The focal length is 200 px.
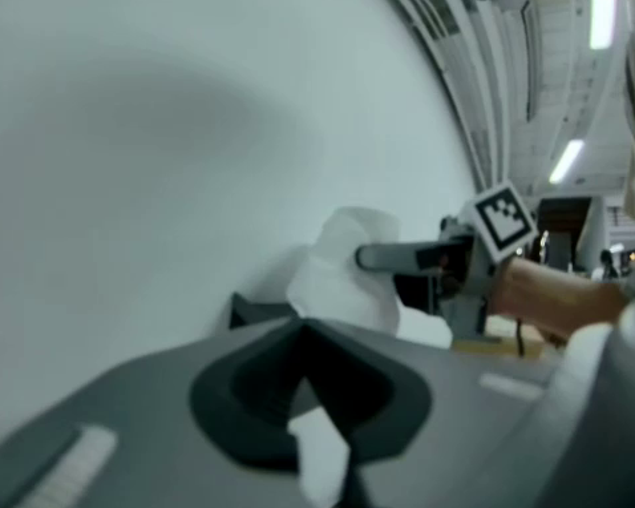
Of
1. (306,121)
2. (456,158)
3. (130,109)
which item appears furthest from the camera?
(456,158)

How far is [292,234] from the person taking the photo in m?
0.265

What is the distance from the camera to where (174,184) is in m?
0.157

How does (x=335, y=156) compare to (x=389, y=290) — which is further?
(x=335, y=156)

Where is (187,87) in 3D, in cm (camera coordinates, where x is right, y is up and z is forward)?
(-13.6, 17.2, 14.0)

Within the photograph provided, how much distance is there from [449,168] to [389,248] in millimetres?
1232

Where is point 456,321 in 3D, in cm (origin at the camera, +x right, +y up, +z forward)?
(14.0, -7.2, 18.4)

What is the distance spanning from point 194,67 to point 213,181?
13.8 cm

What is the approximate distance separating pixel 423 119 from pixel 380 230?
79.7cm

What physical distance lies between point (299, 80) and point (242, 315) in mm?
336

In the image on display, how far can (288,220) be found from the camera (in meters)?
0.258

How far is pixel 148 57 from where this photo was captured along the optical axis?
3.99 inches

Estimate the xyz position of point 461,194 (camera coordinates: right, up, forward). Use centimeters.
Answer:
(117.4, 43.4, 139.6)

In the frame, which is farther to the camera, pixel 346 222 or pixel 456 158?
pixel 456 158

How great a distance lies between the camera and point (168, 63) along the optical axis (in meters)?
0.117

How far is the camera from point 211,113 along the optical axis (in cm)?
16.6

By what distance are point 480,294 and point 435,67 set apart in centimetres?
180.6

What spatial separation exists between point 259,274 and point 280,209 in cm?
8.6

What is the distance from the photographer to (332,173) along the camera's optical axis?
0.309 meters

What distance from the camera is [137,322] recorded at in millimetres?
148

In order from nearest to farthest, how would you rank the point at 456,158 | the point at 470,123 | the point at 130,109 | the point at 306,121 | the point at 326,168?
the point at 130,109, the point at 306,121, the point at 326,168, the point at 456,158, the point at 470,123

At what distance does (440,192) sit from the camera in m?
0.838

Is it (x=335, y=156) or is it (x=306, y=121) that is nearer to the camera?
(x=306, y=121)
